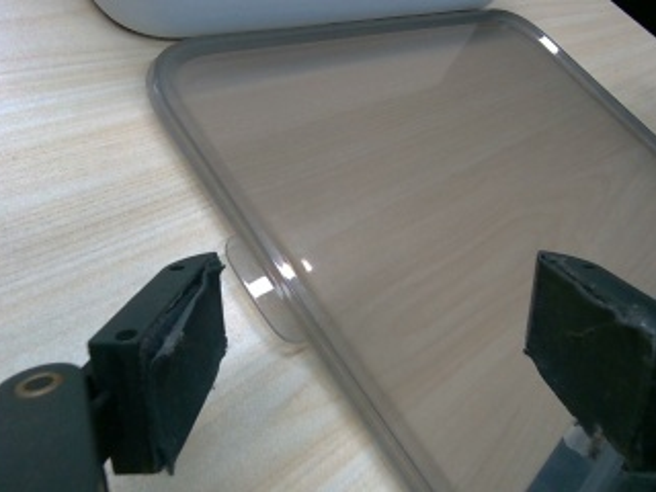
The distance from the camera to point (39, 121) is 6.3 inches.
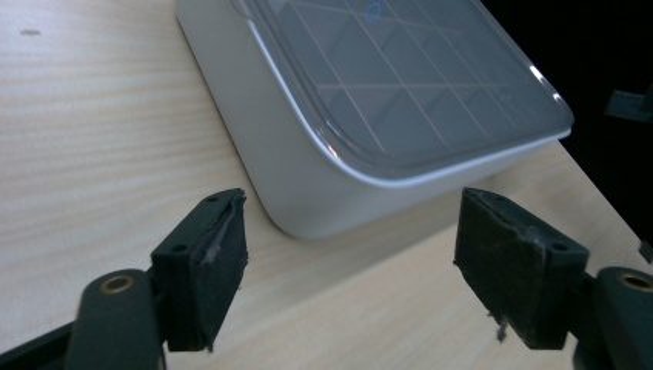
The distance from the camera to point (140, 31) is 9.0 inches.
